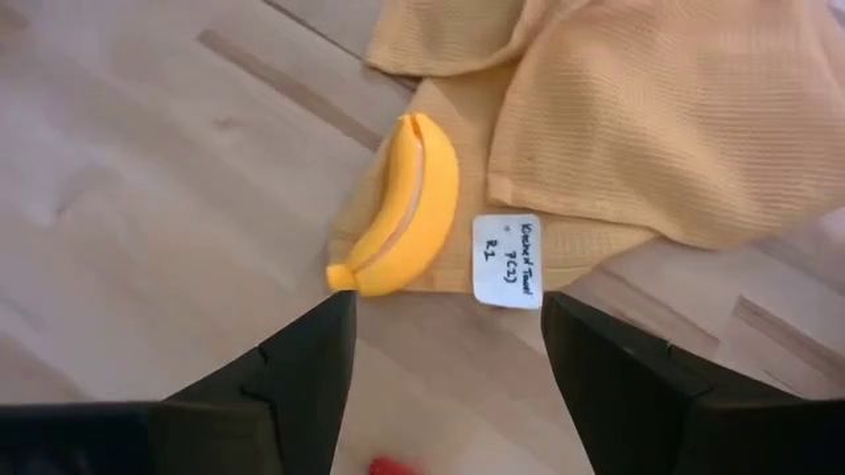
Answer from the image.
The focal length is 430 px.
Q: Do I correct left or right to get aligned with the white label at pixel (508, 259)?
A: From what I can see, right.
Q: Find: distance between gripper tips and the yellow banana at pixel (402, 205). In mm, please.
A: About 99 millimeters straight-line.
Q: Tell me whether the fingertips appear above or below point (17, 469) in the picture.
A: The fingertips appear above point (17, 469) in the picture.
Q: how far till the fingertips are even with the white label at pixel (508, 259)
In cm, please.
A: 11 centimeters or so.
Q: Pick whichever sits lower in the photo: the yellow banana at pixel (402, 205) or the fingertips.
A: The fingertips are lower in the photo.
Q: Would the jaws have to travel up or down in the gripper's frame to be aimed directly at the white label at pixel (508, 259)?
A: You'd move down.
